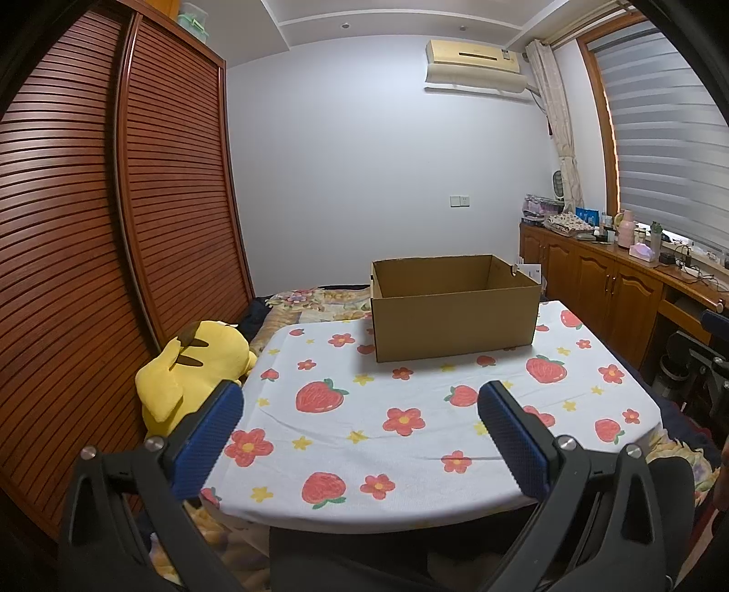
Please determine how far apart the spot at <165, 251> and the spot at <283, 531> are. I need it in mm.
818 mm.

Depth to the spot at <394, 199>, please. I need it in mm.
2099 mm.

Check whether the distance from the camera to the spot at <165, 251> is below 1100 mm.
Yes.

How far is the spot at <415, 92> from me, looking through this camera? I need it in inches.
68.3 in.

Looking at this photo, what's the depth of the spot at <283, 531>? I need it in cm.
22.7 cm.

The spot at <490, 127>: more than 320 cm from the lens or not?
No.

